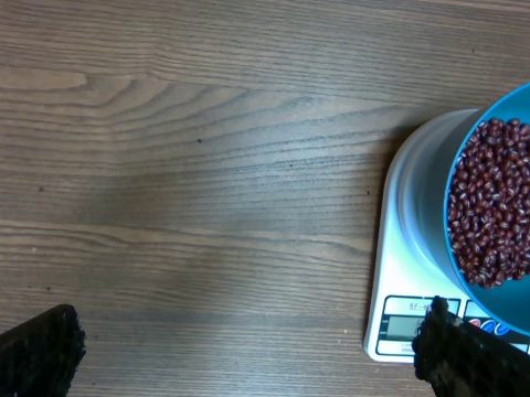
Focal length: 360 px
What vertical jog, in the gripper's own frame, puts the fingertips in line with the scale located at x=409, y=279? You'd move 12.0 cm down.
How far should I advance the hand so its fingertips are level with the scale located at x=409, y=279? It's 16.9 cm.
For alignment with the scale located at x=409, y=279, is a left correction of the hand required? no
